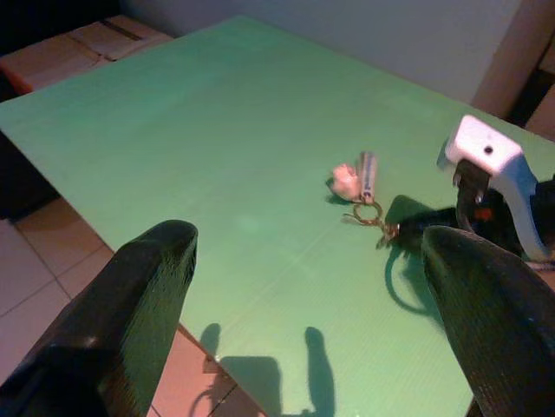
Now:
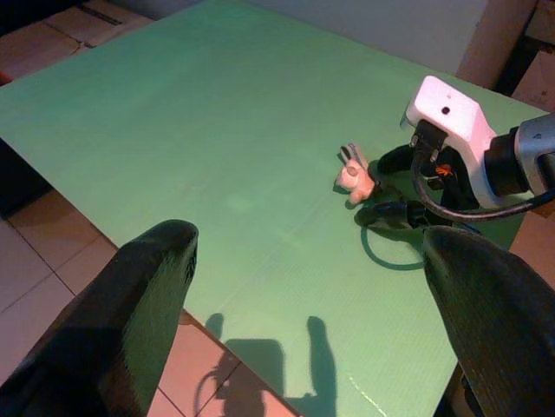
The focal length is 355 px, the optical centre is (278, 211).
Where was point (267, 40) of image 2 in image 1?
[283, 61]
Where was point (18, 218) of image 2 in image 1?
[25, 223]
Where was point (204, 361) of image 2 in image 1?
[200, 381]
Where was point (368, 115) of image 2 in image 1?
[381, 140]
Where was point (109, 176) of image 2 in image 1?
[118, 188]
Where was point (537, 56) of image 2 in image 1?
[551, 88]
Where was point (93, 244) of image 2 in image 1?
[96, 253]
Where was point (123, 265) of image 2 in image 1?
on the gripper
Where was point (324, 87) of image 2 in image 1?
[338, 109]
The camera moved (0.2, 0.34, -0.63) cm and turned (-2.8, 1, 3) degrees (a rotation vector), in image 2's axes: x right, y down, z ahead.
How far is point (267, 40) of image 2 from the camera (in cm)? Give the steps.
Same point in image 1: (283, 61)
Lens distortion: small
With the camera's turn undone = (283, 61) rotated by (2.8, -1, -3) degrees = (268, 40)
Shift in x = 268 - 267 = 1 px, too small to triangulate
Depth by eye ≈ 54.1 cm
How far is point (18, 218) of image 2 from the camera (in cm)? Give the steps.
Same point in image 1: (25, 223)
Lens distortion: small
With the camera's turn undone = (25, 223) rotated by (2.8, -1, -3) degrees = (16, 219)
Shift in x = 16 - 18 = -2 px, too small to triangulate
Depth by eye ≈ 93.6 cm
